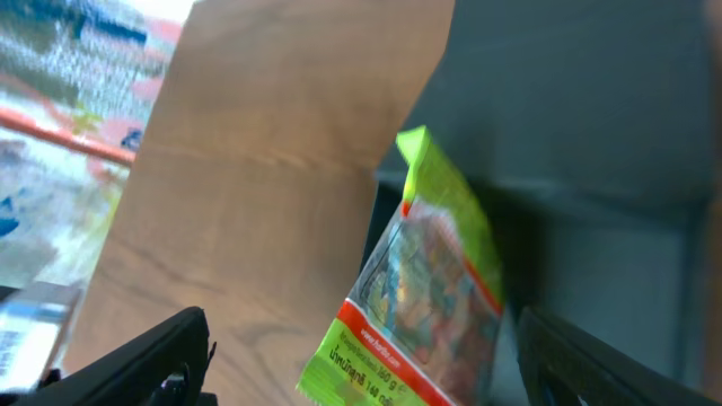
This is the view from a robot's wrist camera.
Q: Range to the point at 192,378? No need to be exact.
A: ~3 inches
Q: Please tell me the depth of the point at 164,162 as seen from the camera. No need to be exact.
A: ~27 inches
Q: Does the point at 587,294 lie beyond 6.2 inches of the camera? (yes/no)
A: Yes
Q: camera to the point at 142,342 distance pls
No need to be exact.
A: ~3 inches
Q: Where along the depth axis is the point at 586,60, counting from the camera? No need to be exact.
A: ~11 inches
Q: Does the gap between the lens and the point at 157,139 exceed 40 inches? (yes/no)
A: No
Q: What's the depth to the point at 610,279? No need to be exact.
A: ~10 inches
